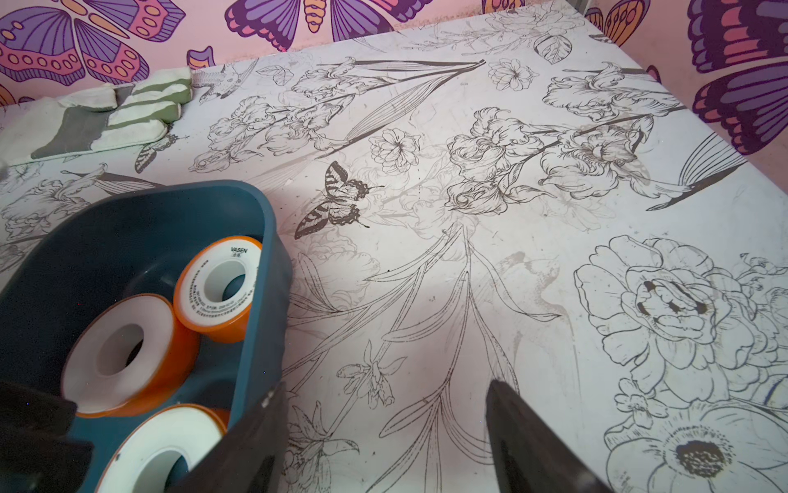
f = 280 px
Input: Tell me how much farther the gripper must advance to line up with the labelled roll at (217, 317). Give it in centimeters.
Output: 8.1 cm
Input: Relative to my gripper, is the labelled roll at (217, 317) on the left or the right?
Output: left
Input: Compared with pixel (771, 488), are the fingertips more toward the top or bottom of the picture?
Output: top
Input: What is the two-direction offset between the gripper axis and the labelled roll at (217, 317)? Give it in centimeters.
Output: left by 11.5 cm; down by 3.7 cm
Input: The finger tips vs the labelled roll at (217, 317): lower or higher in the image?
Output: lower
